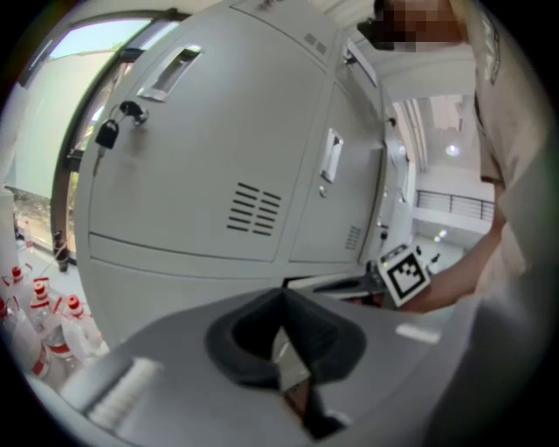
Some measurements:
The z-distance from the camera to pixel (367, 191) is 13.4in.
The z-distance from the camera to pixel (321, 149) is 8.6in.
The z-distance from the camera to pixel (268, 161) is 6.8in.
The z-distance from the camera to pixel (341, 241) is 12.0in.
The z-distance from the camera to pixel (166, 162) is 4.3in.
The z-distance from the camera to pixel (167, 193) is 4.6in.
